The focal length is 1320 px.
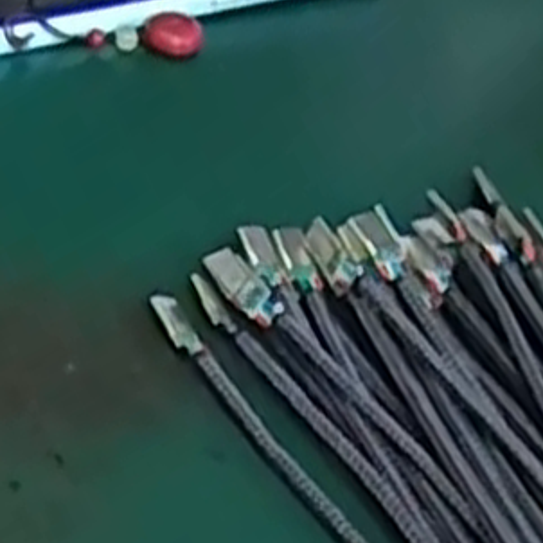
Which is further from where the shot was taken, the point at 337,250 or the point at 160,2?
the point at 160,2

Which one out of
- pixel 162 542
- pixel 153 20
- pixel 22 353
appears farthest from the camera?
pixel 153 20

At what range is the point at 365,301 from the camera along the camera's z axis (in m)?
0.32

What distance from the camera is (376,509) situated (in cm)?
28.1

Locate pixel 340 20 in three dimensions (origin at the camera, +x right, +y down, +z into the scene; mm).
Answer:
(24, -88, 464)

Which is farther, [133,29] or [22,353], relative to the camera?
[133,29]

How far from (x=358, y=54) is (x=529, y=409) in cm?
29.8

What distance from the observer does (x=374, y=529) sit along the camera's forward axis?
0.28 meters

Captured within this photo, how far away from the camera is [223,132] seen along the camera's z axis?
0.47m

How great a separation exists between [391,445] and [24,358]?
8.6 centimetres

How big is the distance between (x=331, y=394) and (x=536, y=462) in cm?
4.7

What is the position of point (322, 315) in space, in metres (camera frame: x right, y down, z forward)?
(0.012, 0.011, 0.318)

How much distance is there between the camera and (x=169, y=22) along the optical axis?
16.03 inches

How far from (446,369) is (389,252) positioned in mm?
35

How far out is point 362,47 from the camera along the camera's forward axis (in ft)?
1.88

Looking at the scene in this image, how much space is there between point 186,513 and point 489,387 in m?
0.08

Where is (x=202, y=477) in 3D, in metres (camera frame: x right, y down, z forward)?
(-0.015, 0.045, 0.285)

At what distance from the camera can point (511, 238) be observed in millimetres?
346

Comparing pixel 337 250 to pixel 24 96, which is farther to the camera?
pixel 24 96

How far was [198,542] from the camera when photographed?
10.78 inches

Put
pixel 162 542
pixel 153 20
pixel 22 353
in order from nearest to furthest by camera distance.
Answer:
pixel 162 542, pixel 22 353, pixel 153 20

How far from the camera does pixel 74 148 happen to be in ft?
1.45
